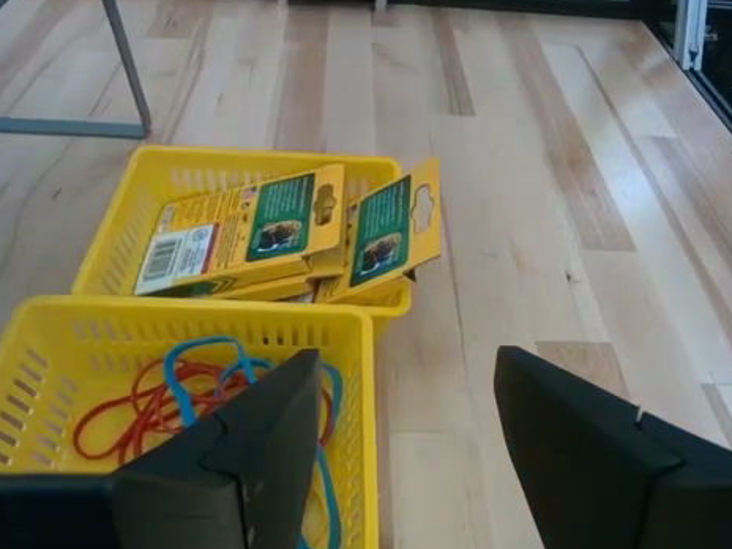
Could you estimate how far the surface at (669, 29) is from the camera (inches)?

roughly 22.4in

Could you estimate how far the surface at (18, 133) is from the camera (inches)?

roughly 15.2in

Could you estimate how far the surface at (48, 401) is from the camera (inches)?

roughly 9.1in

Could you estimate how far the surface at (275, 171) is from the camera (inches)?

roughly 12.0in

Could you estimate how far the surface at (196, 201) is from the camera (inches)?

roughly 12.1in

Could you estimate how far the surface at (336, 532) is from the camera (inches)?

roughly 8.3in

